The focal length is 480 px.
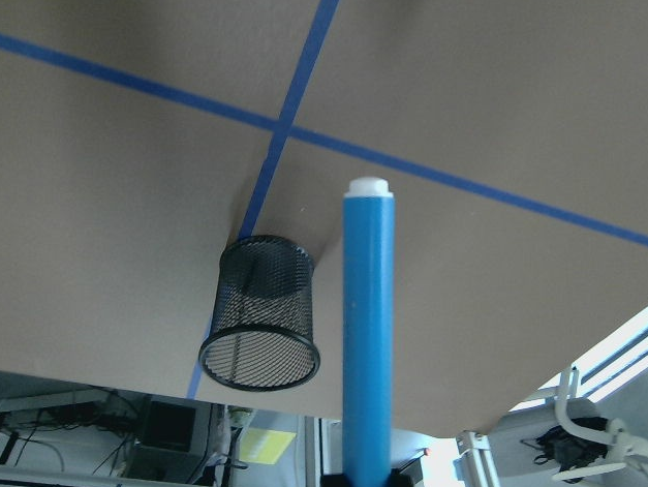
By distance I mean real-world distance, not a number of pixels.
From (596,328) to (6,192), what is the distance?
569 millimetres

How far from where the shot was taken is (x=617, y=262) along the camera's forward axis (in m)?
0.435

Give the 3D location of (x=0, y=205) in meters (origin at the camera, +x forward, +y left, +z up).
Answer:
(0.375, 0.255, 0.030)

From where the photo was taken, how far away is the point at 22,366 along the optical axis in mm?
539

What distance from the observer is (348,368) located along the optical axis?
0.117m

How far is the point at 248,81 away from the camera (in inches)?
12.06

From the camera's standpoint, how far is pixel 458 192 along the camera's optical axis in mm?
375

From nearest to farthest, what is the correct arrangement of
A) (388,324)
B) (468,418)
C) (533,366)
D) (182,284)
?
(388,324) < (182,284) < (533,366) < (468,418)

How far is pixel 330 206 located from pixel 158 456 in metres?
1.511

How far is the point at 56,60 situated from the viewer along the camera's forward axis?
294 millimetres

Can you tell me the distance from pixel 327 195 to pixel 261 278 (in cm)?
8.3

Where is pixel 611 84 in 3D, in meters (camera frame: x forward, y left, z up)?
(0.314, -0.190, 0.105)

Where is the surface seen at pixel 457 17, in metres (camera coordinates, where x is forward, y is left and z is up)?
(0.282, -0.079, 0.134)

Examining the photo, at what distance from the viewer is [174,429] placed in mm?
1609

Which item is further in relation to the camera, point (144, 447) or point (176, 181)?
point (144, 447)

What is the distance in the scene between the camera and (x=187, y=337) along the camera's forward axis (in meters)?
0.507

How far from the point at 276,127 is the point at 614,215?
0.944 ft

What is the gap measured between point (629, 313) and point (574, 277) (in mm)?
100

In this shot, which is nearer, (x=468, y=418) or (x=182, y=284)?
(x=182, y=284)

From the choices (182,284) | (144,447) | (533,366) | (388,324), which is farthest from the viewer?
(144,447)

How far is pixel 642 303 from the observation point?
18.89 inches

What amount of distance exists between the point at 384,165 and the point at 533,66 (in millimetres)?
117

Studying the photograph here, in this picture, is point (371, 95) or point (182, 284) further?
point (182, 284)
